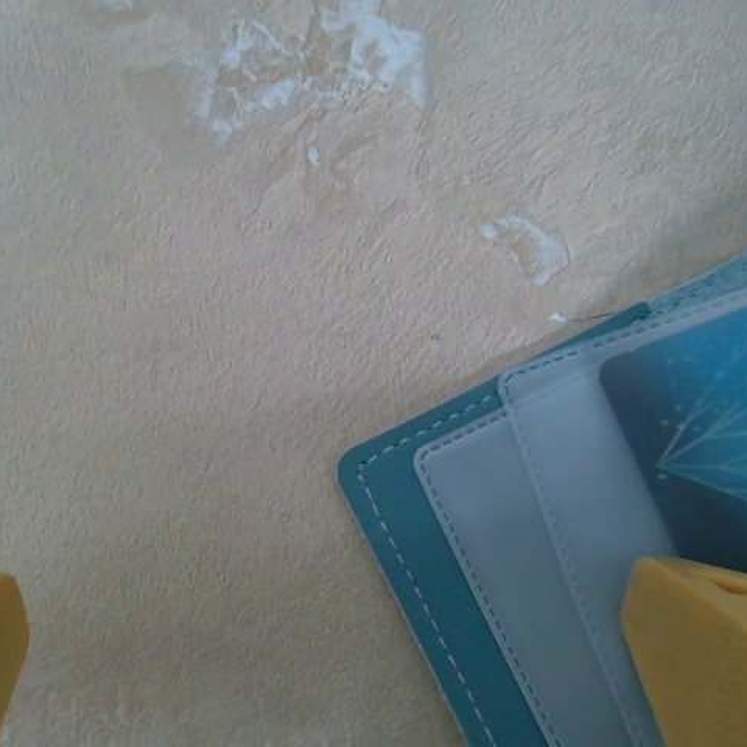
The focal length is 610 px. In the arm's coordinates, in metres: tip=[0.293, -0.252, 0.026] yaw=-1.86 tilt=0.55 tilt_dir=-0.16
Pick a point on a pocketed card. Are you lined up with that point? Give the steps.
Pocketed card: at (724, 452)
Where the gripper would land: (322, 574)
Gap right in the image ~ 0.057 m
Gap up in the image ~ 0.022 m
Image right, in the arm's axes = (cos(yaw), sin(yaw)) = (cos(-1.86), sin(-1.86)) = (-0.285, -0.958)
Image up, in the arm's axes = (-sin(yaw), cos(yaw)) = (0.958, -0.285)
Move = gap right * image right + gap up * image up = 0.057 * (-0.285, -0.958) + 0.022 * (0.958, -0.285) = (0.005, -0.061) m
New position = tip + move = (0.293, -0.252) + (0.005, -0.061) = (0.298, -0.313) m
Length of the move = sqrt(0.005**2 + (-0.061)**2) = 0.061 m
Lined up (within 0.02 m)? 0.061 >= 0.02, so no
